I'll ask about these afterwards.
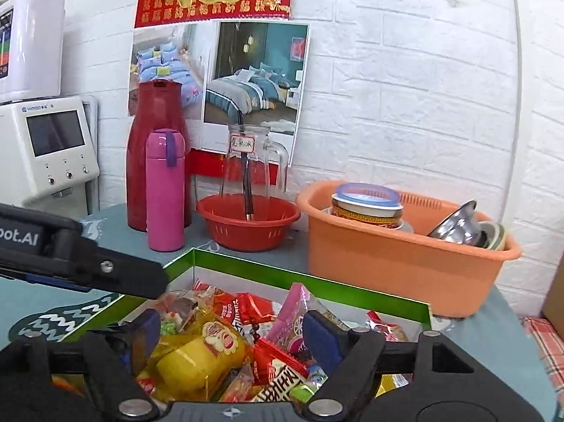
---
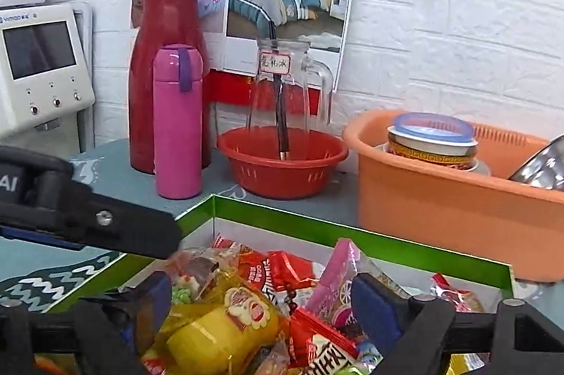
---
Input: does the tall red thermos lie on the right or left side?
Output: left
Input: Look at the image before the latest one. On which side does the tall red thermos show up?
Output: left
